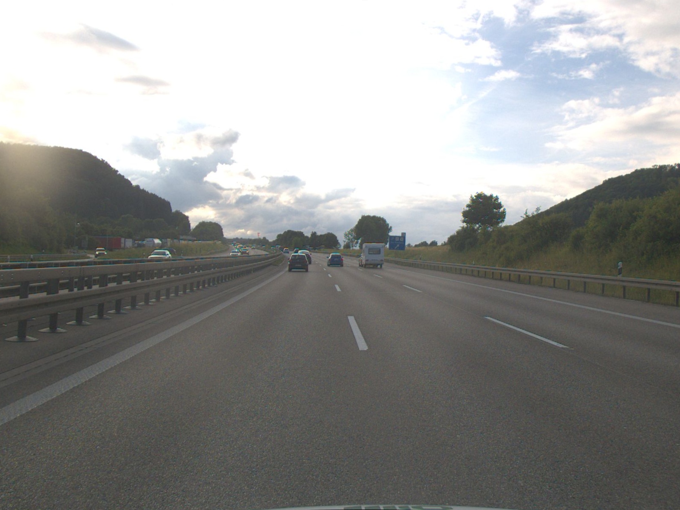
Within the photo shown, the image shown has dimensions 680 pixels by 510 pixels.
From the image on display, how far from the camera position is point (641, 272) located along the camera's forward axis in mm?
30197

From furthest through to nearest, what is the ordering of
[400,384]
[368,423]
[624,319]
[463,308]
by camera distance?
[463,308], [624,319], [400,384], [368,423]

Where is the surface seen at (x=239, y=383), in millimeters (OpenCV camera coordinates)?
(-1189, 1445, 8160)

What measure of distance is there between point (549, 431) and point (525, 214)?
55.3m

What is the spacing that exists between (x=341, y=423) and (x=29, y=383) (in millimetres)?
4087

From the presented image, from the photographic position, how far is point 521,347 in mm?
11458

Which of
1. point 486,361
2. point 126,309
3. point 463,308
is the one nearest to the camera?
point 486,361

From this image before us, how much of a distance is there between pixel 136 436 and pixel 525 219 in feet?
184

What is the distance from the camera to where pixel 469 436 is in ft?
18.9

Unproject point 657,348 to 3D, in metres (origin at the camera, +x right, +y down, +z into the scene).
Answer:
(5.28, 1.48, 11.27)

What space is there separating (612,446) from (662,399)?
2191 mm

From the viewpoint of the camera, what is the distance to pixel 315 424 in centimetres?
616

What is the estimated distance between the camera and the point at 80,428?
6041 millimetres

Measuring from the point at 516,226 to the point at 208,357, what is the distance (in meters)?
58.6

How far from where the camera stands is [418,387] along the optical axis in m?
7.78

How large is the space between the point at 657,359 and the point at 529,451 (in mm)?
5642

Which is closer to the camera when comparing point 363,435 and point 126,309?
point 363,435

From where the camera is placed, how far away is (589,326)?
14.7 meters

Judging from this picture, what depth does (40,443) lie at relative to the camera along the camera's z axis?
5.51 m

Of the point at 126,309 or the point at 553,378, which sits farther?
the point at 126,309

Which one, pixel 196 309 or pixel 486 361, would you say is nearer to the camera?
pixel 486 361

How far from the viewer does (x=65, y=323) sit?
13923 mm

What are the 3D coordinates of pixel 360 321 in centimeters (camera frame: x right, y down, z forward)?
(46, 143, 1555)
